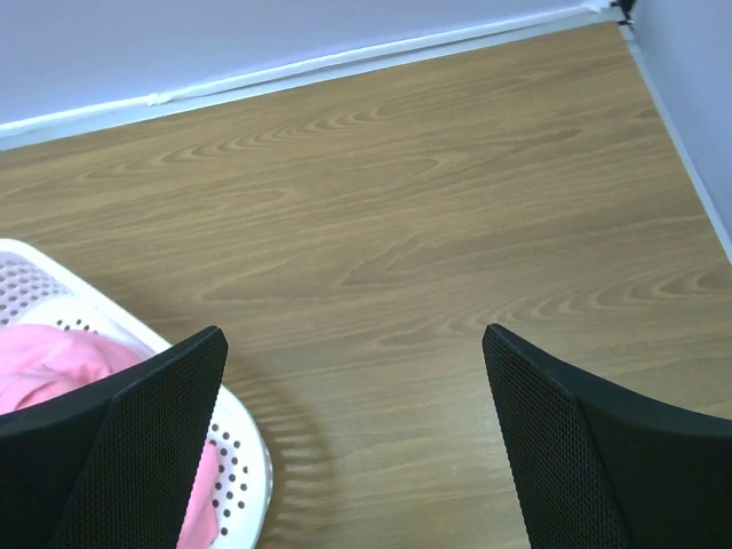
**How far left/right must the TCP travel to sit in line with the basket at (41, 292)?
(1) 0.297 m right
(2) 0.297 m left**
(2)

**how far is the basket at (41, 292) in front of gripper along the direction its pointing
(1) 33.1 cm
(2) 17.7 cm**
(2)

